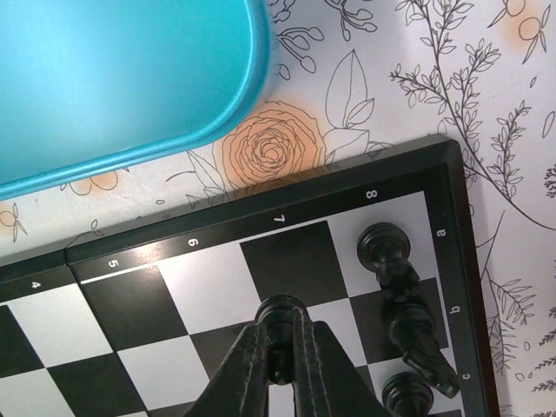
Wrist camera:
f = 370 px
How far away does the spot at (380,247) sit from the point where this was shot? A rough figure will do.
0.12 meters
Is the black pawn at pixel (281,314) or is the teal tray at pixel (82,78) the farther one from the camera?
the teal tray
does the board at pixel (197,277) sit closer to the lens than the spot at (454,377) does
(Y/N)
N
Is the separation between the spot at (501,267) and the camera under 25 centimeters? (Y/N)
Y
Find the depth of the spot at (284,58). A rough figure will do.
0.13 meters
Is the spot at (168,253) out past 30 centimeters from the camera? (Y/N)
N
